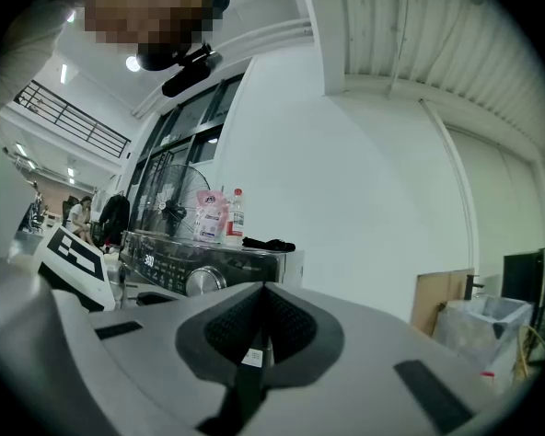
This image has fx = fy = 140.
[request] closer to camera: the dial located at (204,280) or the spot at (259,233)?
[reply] the dial located at (204,280)
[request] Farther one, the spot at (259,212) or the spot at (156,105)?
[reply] the spot at (156,105)
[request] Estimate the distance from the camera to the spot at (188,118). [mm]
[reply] approx. 2495 millimeters
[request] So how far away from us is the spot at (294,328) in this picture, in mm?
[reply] approx. 73 millimeters
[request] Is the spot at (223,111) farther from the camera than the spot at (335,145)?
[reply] yes
